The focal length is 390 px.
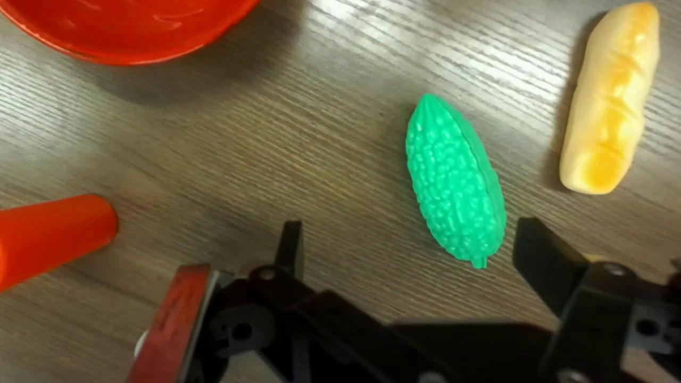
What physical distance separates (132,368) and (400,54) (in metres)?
0.204

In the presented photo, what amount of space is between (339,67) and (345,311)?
0.568ft

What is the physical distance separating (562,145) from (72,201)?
0.289 meters

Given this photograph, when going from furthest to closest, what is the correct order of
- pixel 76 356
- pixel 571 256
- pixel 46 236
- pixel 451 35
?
pixel 76 356 > pixel 451 35 > pixel 46 236 > pixel 571 256

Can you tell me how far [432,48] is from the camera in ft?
0.746

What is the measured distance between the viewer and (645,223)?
0.238 m

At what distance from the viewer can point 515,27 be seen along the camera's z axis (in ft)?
0.735

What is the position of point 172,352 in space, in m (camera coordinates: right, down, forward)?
(-0.036, 0.035, 0.084)

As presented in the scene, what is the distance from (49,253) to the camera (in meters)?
0.195

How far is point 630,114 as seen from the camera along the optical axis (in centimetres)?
20.0

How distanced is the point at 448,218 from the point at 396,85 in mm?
85

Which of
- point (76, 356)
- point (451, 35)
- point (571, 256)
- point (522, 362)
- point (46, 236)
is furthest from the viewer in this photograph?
point (76, 356)

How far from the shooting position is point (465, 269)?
24.7 cm

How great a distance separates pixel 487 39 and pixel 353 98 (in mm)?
84

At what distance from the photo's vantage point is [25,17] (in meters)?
0.182

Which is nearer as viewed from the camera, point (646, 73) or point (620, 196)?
point (646, 73)

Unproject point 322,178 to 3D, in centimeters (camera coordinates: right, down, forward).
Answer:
(-1.1, -0.8, 24.2)

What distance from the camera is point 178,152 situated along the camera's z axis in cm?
24.3

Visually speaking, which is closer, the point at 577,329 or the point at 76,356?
the point at 577,329

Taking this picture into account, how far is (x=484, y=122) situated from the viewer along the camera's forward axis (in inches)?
9.16

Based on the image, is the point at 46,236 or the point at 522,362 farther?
the point at 46,236

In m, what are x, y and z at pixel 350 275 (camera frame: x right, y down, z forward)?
(0.006, 0.054, 0.251)

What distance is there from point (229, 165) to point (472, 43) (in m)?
0.162
